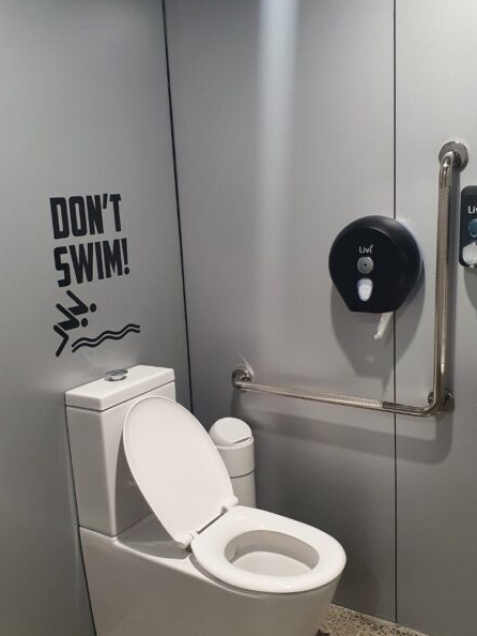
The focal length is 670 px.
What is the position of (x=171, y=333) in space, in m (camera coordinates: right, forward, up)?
(-0.25, 2.52, -0.06)

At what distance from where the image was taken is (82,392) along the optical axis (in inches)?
80.7

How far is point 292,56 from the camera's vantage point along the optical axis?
216cm

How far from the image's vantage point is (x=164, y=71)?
2.41 meters

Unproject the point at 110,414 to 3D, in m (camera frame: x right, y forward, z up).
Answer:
(-0.39, 2.03, -0.30)

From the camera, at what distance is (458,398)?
6.65 feet

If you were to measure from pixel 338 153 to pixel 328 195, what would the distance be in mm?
134

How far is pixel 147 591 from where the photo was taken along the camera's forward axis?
6.61 feet

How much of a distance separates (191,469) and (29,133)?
3.72 feet

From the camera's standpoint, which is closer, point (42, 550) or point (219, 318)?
point (42, 550)

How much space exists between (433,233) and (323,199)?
0.38 meters

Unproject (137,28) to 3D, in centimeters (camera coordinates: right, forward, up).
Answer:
(-34, 228, 98)

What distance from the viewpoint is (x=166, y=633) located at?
2.02 m

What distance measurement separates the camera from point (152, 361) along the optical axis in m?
2.44

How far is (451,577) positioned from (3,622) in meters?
1.39

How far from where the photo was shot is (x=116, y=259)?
7.34 feet

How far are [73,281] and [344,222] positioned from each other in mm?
883

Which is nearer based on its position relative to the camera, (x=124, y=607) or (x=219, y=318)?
(x=124, y=607)

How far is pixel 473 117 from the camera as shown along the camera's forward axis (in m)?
1.88

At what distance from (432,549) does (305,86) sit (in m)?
1.55
